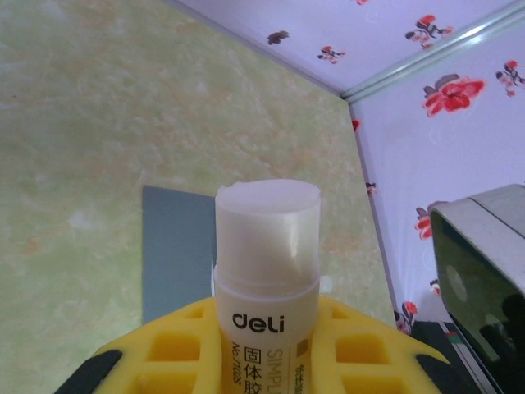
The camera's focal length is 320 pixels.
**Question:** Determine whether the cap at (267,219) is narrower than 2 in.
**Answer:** Yes.

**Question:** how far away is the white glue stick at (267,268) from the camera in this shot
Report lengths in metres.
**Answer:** 0.064

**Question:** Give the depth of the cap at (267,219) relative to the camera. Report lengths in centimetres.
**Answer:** 6.1

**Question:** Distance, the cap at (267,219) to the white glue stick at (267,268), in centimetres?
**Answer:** 1.0

